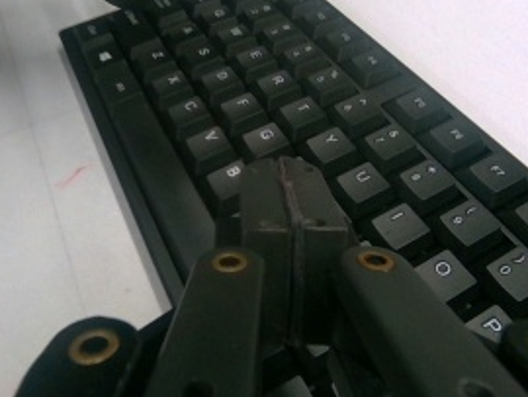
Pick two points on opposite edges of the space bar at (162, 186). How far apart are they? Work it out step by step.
Actual span ≈ 1.6 cm
Edges: (145, 195), (187, 175)
Span in the image = √((187 - 145)² + (195 - 175)²) = 47 px
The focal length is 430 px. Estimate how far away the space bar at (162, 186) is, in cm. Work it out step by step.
Distance = focal length · actual span / span in the image = 430 · 1.6 / 47 = 14.6 cm
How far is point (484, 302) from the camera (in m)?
0.121
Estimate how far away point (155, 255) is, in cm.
13.9
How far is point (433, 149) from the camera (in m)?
0.153
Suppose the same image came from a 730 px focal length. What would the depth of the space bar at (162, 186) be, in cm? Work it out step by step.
Distance = focal length · actual span / span in the image = 730 · 1.6 / 47 = 24.9 cm
